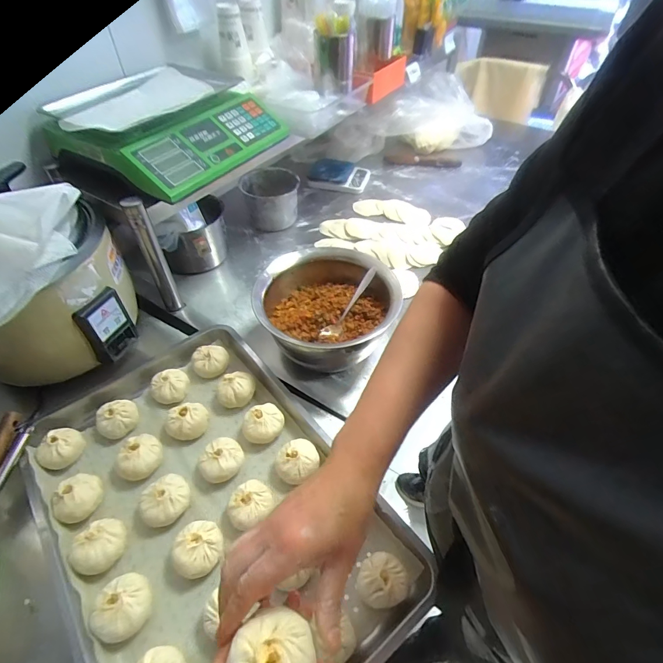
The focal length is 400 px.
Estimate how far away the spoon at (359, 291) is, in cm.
74.1
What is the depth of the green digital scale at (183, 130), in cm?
80.0
